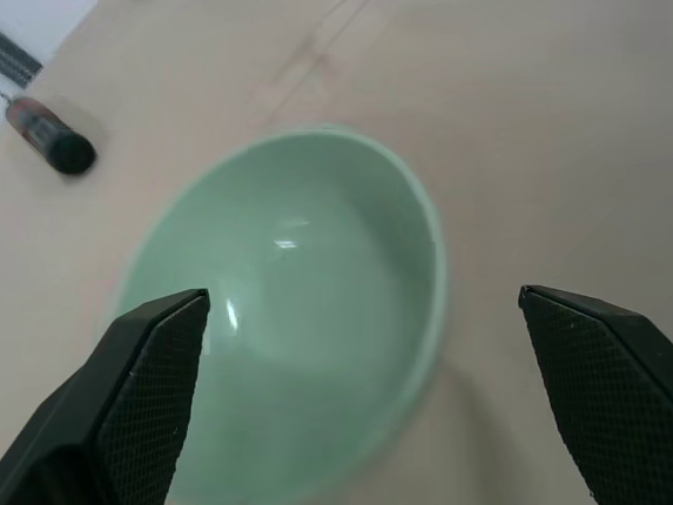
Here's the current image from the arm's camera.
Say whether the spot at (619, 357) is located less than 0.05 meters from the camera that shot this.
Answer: No.
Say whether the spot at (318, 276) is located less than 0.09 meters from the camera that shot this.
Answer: No.
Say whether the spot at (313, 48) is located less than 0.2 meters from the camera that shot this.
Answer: No.
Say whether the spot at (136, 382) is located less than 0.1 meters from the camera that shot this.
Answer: Yes.
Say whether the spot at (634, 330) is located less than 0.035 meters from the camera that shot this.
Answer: No.
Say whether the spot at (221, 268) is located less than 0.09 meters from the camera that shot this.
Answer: No.
